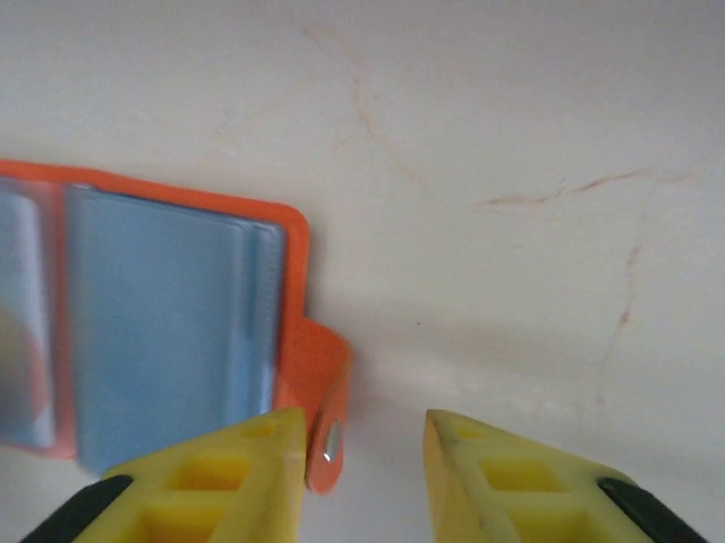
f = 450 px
Operator: Tell me the distance from the viewpoint to pixel (x=377, y=145).
Robot: Around 11.4 centimetres
Operator: Which one is less deep in the scene, pixel (x=19, y=398) or pixel (x=707, y=414)?
Robot: Pixel (x=707, y=414)
Operator: Which is farther away in this picture, pixel (x=562, y=291) or pixel (x=118, y=472)?
Robot: Pixel (x=562, y=291)
Operator: How far is pixel (x=374, y=267) from where the picture was taken?
Robot: Around 12.1 centimetres
Operator: What's the camera depth reading for pixel (x=356, y=432)?
Robot: Around 13.5 centimetres
